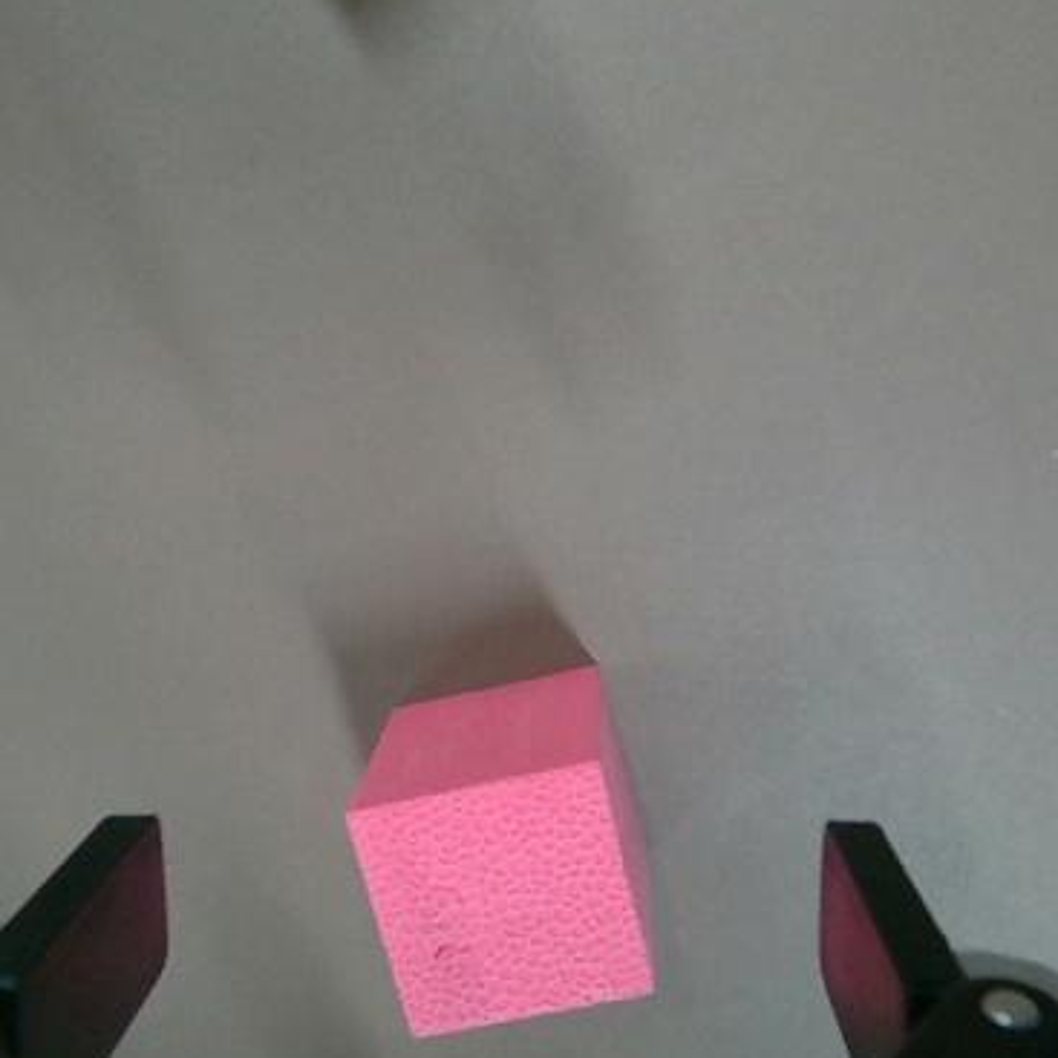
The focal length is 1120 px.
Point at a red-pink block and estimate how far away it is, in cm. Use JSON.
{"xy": [491, 817], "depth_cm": 25.5}
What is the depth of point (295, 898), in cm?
32.6
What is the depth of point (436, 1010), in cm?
26.3
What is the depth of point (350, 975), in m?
0.330
